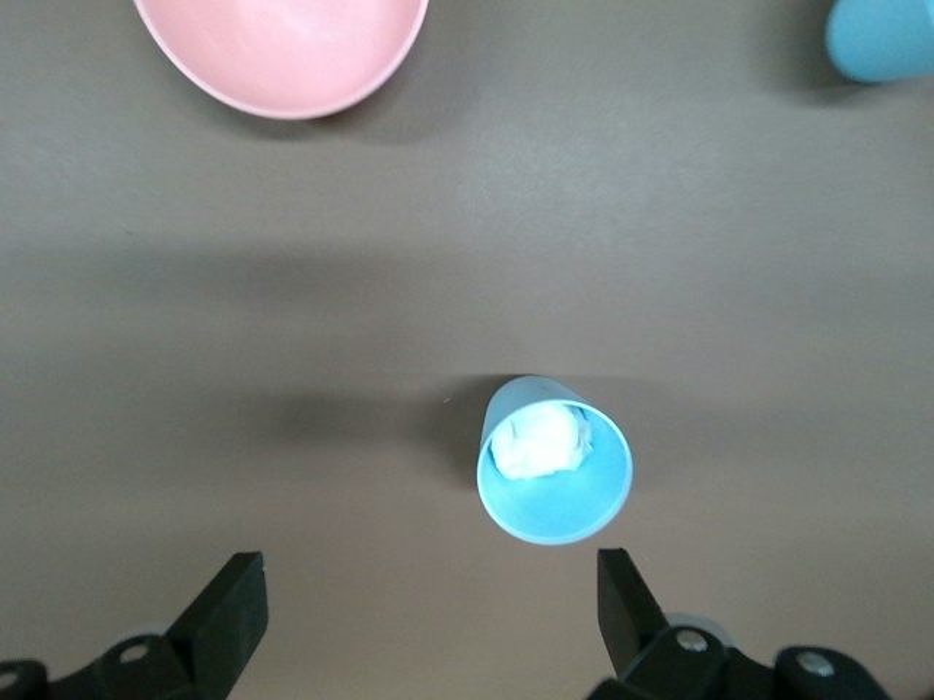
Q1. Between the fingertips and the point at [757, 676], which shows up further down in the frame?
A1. The point at [757, 676] is further down in the frame.

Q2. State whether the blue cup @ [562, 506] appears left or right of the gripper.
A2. In this image, the blue cup @ [562, 506] sits on the gripper's right.

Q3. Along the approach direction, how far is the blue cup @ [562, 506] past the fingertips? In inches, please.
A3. The forward distance from the fingertips along the tool axis to the blue cup @ [562, 506] is 5.6 inches.

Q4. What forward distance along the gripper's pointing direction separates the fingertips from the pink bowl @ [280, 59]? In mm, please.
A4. The axial distance from the jaws to the pink bowl @ [280, 59] is 147 millimetres.

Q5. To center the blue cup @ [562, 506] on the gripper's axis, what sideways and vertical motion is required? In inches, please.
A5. The alignment correction needed for the blue cup @ [562, 506] in gripper coordinates is 2.5 inches right and 1.6 inches down.

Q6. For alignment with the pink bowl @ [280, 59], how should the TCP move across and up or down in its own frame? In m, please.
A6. The alignment correction needed for the pink bowl @ [280, 59] in the gripper's frame is 0.085 metres left and 0.194 metres up.

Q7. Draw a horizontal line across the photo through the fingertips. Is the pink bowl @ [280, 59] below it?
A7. No.

